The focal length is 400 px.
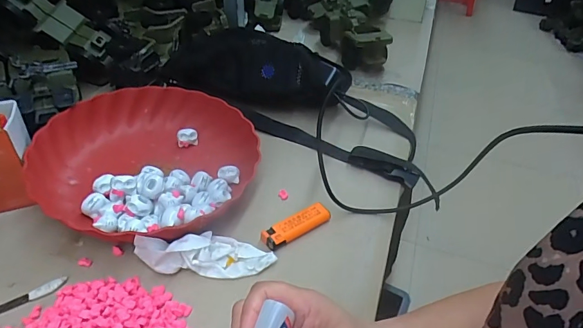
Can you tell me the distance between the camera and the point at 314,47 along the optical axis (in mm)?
872

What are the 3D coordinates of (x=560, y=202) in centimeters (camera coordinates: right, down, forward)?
(87.2, 12.4, 130.8)

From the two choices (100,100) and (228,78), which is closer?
(100,100)

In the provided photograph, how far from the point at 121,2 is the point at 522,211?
1305 mm

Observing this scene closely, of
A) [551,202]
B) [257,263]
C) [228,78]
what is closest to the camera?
[257,263]

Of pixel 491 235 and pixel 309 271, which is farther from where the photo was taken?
pixel 491 235

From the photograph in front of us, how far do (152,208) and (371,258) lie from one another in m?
0.23

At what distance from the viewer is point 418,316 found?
13.85 inches

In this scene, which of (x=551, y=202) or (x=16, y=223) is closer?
(x=16, y=223)

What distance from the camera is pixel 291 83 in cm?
57.8

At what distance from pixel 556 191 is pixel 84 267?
139.5 cm

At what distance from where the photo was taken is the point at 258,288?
281 mm

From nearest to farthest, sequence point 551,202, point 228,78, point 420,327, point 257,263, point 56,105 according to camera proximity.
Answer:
point 420,327 < point 257,263 < point 56,105 < point 228,78 < point 551,202

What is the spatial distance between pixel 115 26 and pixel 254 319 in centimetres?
56.8

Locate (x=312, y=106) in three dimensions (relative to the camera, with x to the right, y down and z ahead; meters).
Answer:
(0.031, -0.086, 0.601)

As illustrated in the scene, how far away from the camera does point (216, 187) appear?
45.6 cm

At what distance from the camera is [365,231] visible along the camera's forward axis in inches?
17.62

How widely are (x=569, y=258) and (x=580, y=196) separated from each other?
1.30 metres

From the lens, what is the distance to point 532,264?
0.844 feet

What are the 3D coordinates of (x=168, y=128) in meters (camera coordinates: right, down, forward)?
(-0.165, -0.047, 0.544)

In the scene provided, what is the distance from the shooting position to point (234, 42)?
0.60 metres

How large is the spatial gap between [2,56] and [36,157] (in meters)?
0.26

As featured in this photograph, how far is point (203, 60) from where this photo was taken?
60.7cm
